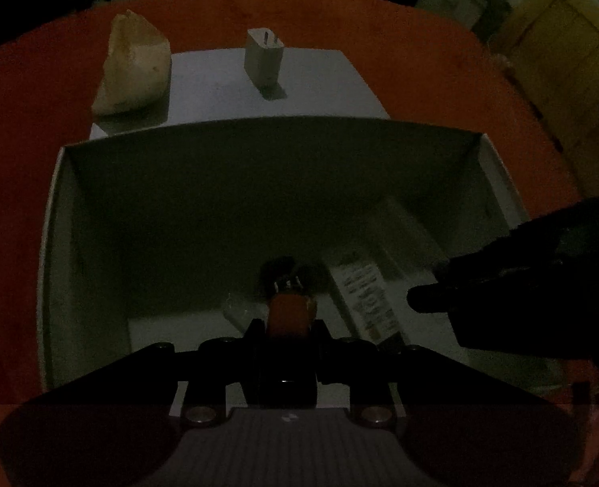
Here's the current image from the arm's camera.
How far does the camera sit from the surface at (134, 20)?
approximately 9.8 inches
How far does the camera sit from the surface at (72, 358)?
approximately 4.7 inches
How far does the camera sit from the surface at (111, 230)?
approximately 8.7 inches
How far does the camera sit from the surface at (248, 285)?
approximately 10.1 inches
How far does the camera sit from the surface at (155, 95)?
approximately 10.1 inches
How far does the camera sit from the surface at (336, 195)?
approximately 10.7 inches
